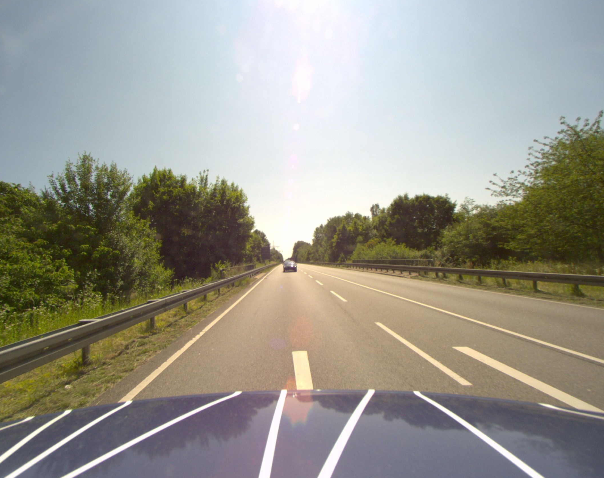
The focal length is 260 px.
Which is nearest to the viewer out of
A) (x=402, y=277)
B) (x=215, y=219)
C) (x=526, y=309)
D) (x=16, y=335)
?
(x=16, y=335)

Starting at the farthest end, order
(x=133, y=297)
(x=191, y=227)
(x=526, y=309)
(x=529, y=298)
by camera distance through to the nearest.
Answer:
1. (x=191, y=227)
2. (x=529, y=298)
3. (x=133, y=297)
4. (x=526, y=309)

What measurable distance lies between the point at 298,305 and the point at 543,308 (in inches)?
282

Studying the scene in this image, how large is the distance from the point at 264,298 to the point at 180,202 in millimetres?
22202

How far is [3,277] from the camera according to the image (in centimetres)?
547

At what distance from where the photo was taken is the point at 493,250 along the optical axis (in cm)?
3357

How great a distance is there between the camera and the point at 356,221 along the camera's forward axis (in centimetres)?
5737

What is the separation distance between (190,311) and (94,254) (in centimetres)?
414

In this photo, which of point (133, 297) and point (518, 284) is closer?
point (133, 297)

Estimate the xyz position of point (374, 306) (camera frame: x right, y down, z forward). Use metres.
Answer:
(2.34, 2.23, 8.52)

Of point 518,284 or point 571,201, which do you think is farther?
point 571,201

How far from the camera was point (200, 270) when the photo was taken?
34193 millimetres

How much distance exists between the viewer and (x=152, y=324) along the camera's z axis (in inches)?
196

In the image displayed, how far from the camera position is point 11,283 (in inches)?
219

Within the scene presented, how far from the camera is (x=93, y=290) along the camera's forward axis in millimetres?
7840

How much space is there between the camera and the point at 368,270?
89.1 feet

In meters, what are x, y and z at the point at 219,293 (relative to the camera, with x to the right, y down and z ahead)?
(-3.84, 2.49, 11.43)

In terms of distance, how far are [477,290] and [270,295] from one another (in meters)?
9.11

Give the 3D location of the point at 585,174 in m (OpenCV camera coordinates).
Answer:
(14.17, -3.14, 14.38)

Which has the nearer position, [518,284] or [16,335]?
[16,335]

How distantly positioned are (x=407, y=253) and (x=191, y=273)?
2580 centimetres

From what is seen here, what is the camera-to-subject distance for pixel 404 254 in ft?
103

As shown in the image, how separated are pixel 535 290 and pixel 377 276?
10575 millimetres
